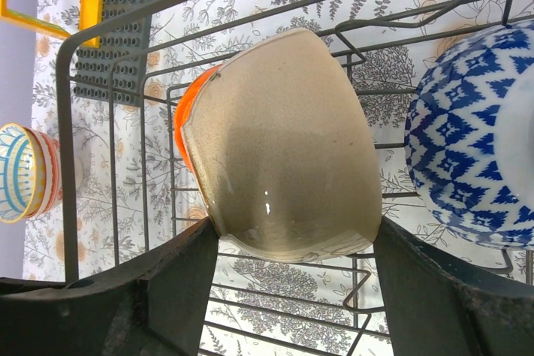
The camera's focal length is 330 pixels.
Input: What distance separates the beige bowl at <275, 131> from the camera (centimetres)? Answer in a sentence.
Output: In this image, the depth of the beige bowl at <275, 131> is roughly 11.7 cm.
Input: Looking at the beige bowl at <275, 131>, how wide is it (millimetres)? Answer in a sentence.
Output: The width across the beige bowl at <275, 131> works out to 68 mm.
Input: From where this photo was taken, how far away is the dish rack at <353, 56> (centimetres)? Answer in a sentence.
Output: In this image, the depth of the dish rack at <353, 56> is roughly 25.8 cm.
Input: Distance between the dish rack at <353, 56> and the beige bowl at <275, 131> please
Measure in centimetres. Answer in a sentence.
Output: The dish rack at <353, 56> and the beige bowl at <275, 131> sit about 17.1 cm from each other.
